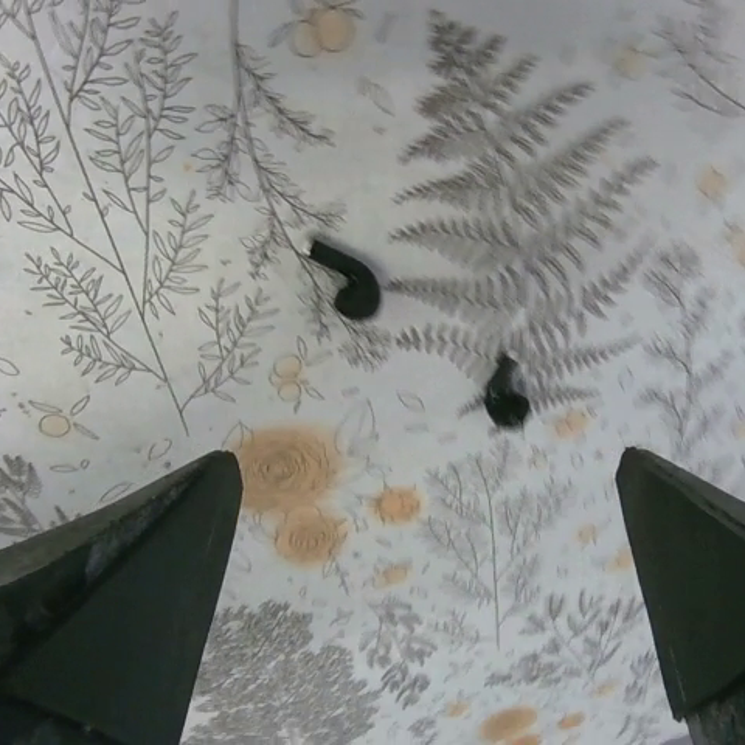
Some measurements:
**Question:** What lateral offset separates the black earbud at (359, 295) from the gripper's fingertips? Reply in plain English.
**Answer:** Something like 1 in left.

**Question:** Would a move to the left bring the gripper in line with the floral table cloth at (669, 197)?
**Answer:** No.

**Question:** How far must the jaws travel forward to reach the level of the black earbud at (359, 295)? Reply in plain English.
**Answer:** The black earbud at (359, 295) is 3 in ahead.

